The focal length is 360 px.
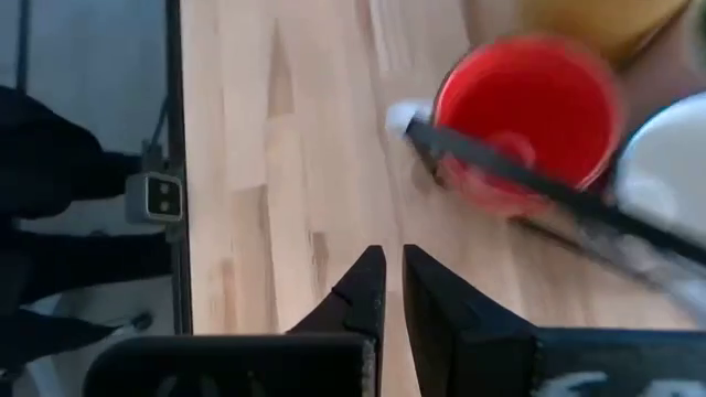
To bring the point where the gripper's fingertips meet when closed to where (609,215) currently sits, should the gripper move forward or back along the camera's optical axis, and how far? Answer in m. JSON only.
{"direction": "forward", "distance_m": 0.021}

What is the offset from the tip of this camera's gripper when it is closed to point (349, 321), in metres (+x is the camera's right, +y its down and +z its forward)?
(-0.012, 0.003, -0.047)

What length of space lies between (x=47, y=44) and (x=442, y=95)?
236.4 cm

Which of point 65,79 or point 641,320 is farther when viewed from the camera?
point 65,79

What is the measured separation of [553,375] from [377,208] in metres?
0.299

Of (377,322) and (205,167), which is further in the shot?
(205,167)

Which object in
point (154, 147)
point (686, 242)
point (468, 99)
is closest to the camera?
point (686, 242)

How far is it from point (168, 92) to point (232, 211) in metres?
0.170

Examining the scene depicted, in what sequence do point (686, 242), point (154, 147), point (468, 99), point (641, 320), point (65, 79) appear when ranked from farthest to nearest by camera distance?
1. point (65, 79)
2. point (154, 147)
3. point (641, 320)
4. point (468, 99)
5. point (686, 242)

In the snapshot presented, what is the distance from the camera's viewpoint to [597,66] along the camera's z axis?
0.170 metres

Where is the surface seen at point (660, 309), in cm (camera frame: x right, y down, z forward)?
(23.0, 8.5, 27.1)

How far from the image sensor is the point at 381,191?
13.27 inches

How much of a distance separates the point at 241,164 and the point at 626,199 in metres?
0.330

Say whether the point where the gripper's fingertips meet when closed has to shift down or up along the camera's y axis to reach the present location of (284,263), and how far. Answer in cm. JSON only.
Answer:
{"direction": "down", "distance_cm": 4.5}

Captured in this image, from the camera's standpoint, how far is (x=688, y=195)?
0.153 meters

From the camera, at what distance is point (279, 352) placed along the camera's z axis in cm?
3.4

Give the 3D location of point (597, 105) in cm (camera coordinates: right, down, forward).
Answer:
(11.6, -4.5, 17.2)

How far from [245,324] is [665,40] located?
384 millimetres

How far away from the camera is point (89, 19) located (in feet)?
5.665

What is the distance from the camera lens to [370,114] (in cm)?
35.1

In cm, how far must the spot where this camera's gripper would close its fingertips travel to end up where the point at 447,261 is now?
21.8

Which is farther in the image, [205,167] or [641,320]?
[205,167]

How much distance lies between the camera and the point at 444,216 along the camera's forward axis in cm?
32.0

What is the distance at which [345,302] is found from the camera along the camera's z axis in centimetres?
6.8

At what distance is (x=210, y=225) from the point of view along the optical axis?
1.228 feet

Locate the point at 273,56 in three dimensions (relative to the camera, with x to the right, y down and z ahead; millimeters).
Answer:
(-94, -154, 387)

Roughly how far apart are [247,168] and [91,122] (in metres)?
1.704
